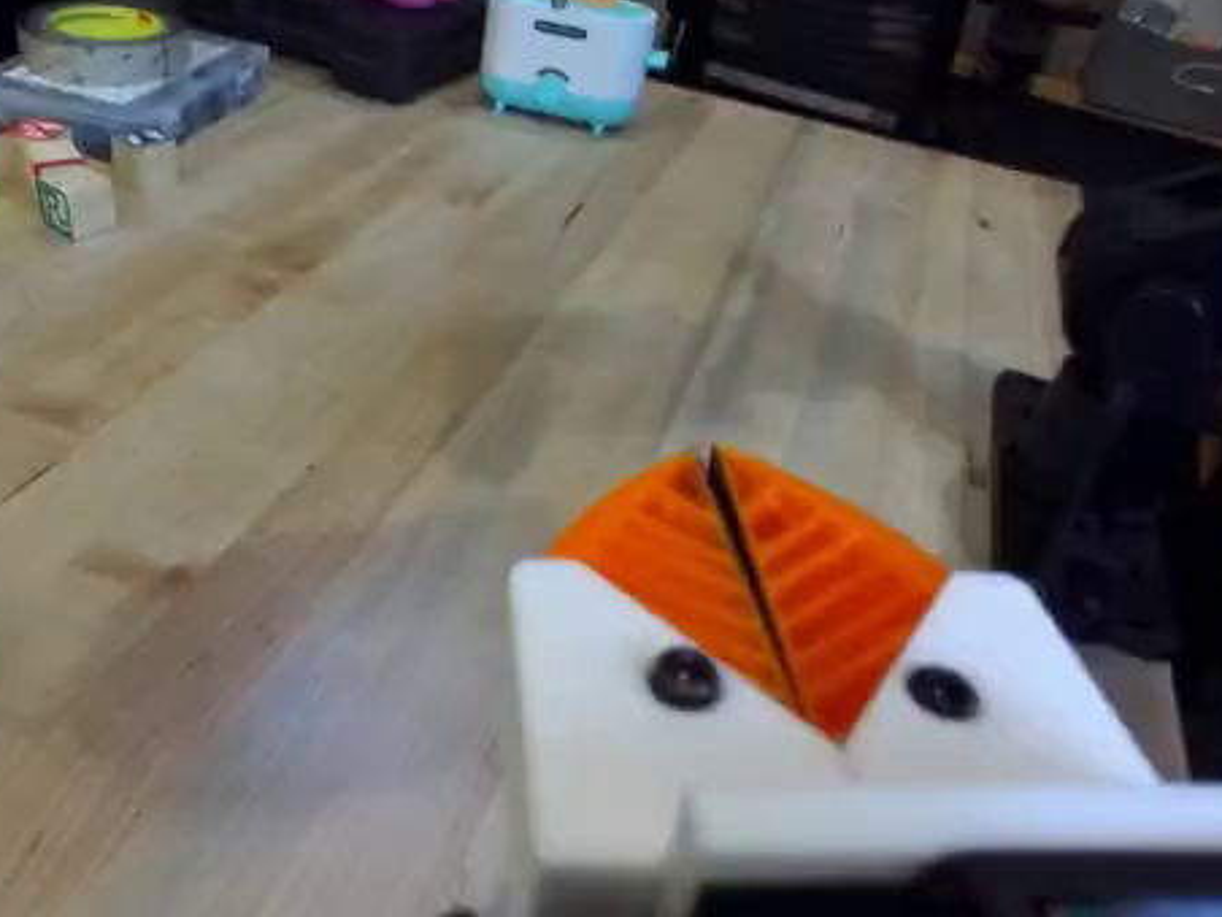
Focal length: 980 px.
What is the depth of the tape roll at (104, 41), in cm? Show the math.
True size ≈ 11.0 cm
Edge pixels: (20, 41), (187, 41)
Size in the image = 187 − 20 = 167 px
Distance from the camera = focal length × true size / size in the image = 980 × 11.0 / 167 = 64.6 cm
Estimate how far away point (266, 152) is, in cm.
70.2
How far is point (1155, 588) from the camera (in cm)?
41.3
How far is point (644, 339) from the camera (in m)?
0.556
